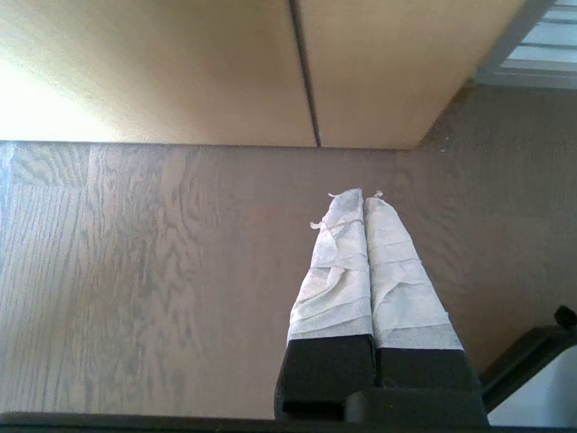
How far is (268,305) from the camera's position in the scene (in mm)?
643

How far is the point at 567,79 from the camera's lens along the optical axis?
0.60 metres

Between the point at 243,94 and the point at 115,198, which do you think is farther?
the point at 115,198

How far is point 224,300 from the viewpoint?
0.65 m

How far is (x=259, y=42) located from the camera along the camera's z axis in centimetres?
34.3

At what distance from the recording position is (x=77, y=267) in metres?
0.69

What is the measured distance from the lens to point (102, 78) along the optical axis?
0.44m

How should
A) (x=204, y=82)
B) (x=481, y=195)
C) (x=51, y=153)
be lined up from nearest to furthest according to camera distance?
(x=204, y=82) < (x=481, y=195) < (x=51, y=153)

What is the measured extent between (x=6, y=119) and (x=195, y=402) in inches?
20.32

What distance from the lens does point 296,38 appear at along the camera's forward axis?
33.2 cm

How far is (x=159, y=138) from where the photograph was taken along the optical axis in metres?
0.65

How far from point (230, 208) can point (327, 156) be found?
0.18m

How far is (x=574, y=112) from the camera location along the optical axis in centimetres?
61.8

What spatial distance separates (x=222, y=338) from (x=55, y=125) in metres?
0.42

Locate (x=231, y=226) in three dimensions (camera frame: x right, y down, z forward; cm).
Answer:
(-9.3, 1.6, 66.2)

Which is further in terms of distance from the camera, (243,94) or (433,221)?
(433,221)

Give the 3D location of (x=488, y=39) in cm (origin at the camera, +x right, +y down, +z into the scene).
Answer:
(16.2, -14.4, 30.5)

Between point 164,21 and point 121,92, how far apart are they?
179 millimetres

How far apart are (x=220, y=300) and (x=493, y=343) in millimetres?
448

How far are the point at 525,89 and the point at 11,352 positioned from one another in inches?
38.42

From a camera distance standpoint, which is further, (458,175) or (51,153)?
(51,153)

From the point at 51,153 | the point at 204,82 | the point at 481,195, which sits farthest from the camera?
the point at 51,153

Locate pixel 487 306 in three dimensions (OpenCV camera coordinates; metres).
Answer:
(0.322, 0.145, 0.605)
